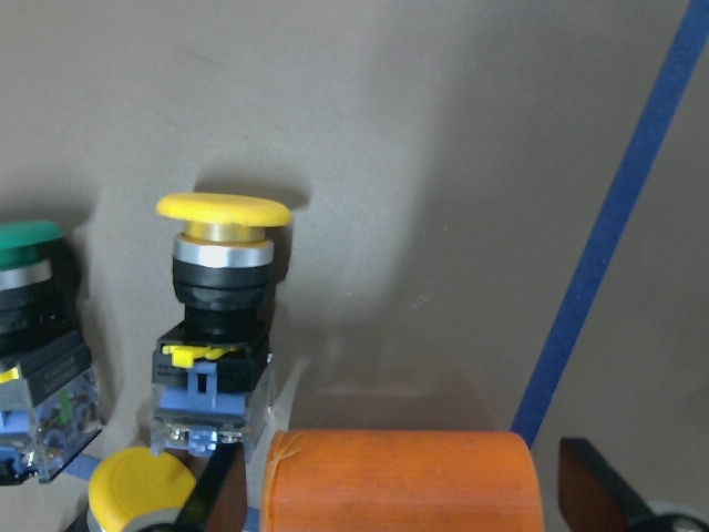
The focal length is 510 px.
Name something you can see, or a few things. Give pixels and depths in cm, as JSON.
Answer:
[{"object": "yellow button", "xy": [222, 294], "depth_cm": 14.7}, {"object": "green button", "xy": [28, 315], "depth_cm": 15.5}]

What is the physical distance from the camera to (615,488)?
0.116 m

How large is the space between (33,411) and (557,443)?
0.174 meters

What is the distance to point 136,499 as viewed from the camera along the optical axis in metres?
0.165

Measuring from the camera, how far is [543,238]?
17.3 cm

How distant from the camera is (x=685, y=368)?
18.0 centimetres

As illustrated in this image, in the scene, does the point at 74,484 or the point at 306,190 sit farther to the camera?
the point at 74,484

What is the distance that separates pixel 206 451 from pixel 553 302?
0.405ft

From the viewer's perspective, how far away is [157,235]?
0.176m

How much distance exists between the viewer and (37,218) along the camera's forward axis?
0.575 feet

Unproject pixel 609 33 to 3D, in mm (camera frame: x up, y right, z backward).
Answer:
(74, 79, -161)

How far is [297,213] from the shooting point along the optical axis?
0.174m

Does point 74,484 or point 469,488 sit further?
point 74,484

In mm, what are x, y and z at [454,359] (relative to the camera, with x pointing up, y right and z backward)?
(-32, 34, -182)

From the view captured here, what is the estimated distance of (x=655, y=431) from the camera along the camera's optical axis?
0.185 metres

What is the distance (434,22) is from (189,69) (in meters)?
0.080

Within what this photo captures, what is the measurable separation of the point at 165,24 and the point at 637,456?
0.722ft
